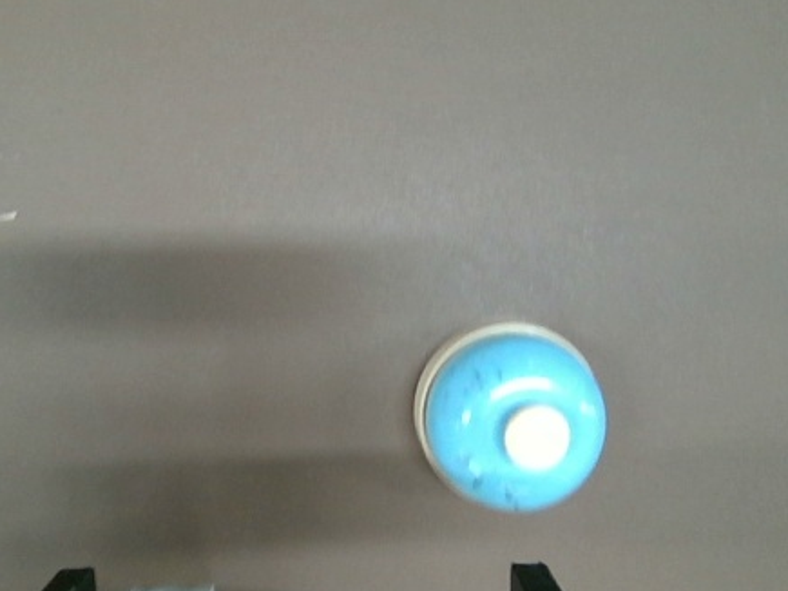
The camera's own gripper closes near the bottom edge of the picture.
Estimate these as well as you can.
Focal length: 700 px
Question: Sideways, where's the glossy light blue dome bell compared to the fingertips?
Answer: Should be 6cm right.

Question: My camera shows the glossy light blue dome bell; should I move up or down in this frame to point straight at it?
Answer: Up from the camera's view.

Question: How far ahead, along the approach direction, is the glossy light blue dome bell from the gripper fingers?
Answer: 6cm or so.

